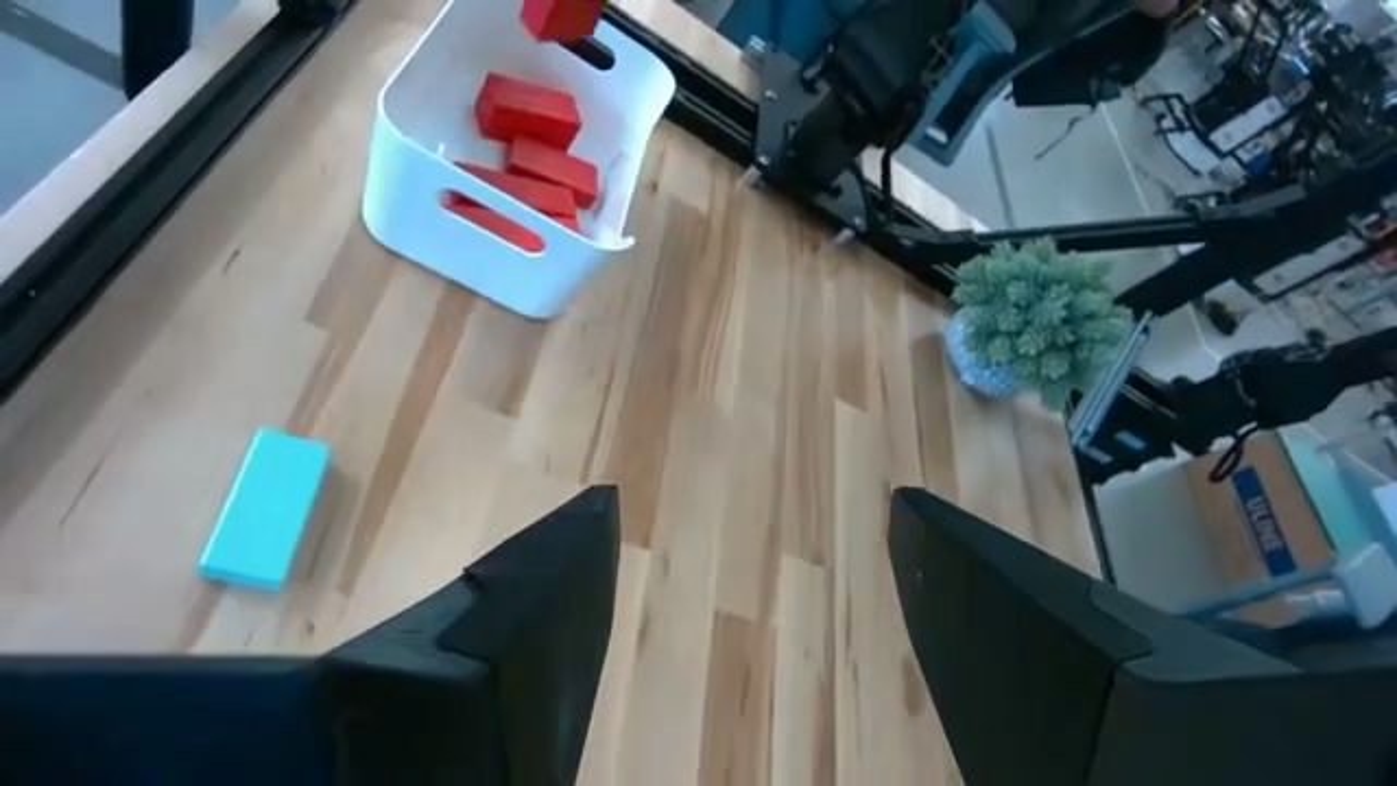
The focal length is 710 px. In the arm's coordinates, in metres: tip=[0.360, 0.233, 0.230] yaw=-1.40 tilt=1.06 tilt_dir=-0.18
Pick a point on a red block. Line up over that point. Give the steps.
Red block: at (520, 108)
Where the gripper would land: (413, 749)
Error right in the image ≈ -0.027 m (as if seen from straight overhead; perspective puts the point's pixel right of the landing spot)
Error up in the image ≈ 0.365 m
Image right, in the arm's axes = (cos(yaw), sin(yaw)) = (cos(-1.40), sin(-1.40)) = (0.170, -0.985)
Image up, in the arm's axes = (-sin(yaw), cos(yaw)) = (0.985, 0.170)
Move = error right * image right + error up * image up = -0.027 * (0.170, -0.985) + 0.365 * (0.985, 0.170) = (0.355, 0.089) m
Goal = tip + move = (0.360, 0.233) + (0.355, 0.089) = (0.715, 0.322) m
Length of the move = sqrt(0.355^2 + 0.089^2) = 0.366 m
Lined up before the move (within 0.02 m)? 0.366 >= 0.02, so no
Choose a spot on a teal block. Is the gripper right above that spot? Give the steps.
Teal block: at (269, 505)
Where the gripper would land: (413, 749)
Error right in the image ≈ -0.079 m
Error up in the image ≈ 0.081 m
Image right, in the arm's axes = (cos(yaw), sin(yaw)) = (cos(-1.40), sin(-1.40)) = (0.170, -0.985)
Image up, in the arm's axes = (-sin(yaw), cos(yaw)) = (0.985, 0.170)
Move = error right * image right + error up * image up = -0.079 * (0.170, -0.985) + 0.081 * (0.985, 0.170) = (0.066, 0.092) m
Goal = tip + move = (0.360, 0.233) + (0.066, 0.092) = (0.426, 0.325) m
Length of the move = sqrt(0.066^2 + 0.092^2) = 0.113 m
Lined up (within 0.02 m)? 0.113 >= 0.02, so no
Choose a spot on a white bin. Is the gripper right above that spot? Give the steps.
White bin: at (476, 42)
Where the gripper would land: (413, 749)
Error right in the image ≈ -0.063 m (as if seen from straight overhead; perspective puts the point's pixel right of the landing spot)
Error up in the image ≈ 0.398 m
Image right, in the arm's axes = (cos(yaw), sin(yaw)) = (cos(-1.40), sin(-1.40)) = (0.170, -0.985)
Image up, in the arm's axes = (-sin(yaw), cos(yaw)) = (0.985, 0.170)
Move = error right * image right + error up * image up = -0.063 * (0.170, -0.985) + 0.398 * (0.985, 0.170) = (0.381, 0.130) m
Goal = tip + move = (0.360, 0.233) + (0.381, 0.130) = (0.741, 0.363) m
Length of the move = sqrt(0.381^2 + 0.130^2) = 0.403 m
Lined up (within 0.02 m)? 0.403 >= 0.02, so no
